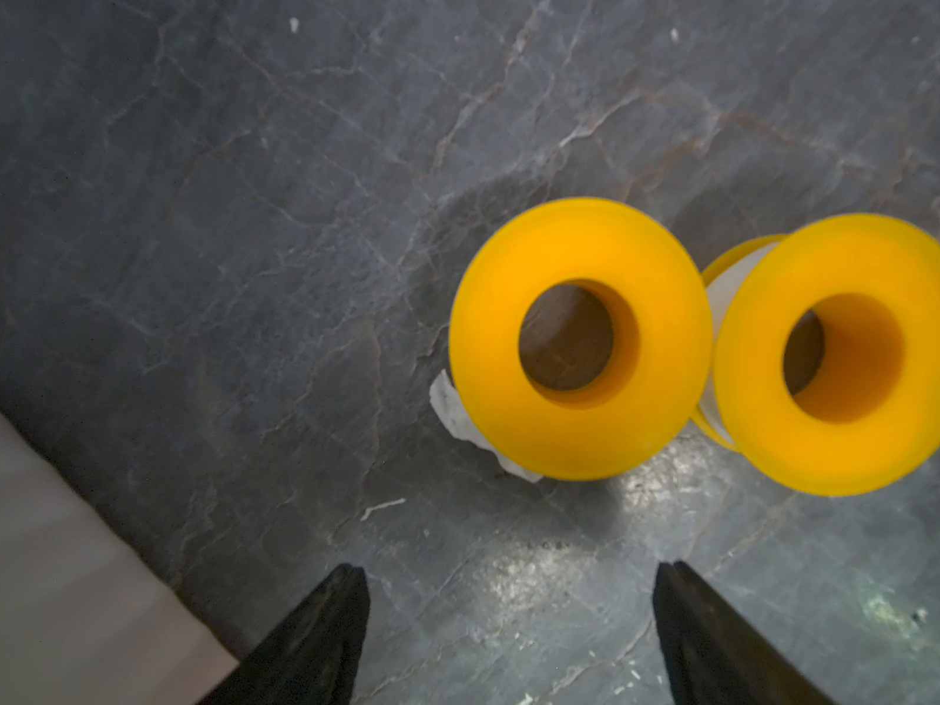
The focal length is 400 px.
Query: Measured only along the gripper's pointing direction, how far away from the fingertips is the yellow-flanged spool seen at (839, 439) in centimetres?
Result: Approx. 0.9 cm
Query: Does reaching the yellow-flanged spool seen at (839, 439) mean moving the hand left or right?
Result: Right
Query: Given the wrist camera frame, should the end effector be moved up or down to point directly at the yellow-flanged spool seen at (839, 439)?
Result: Up
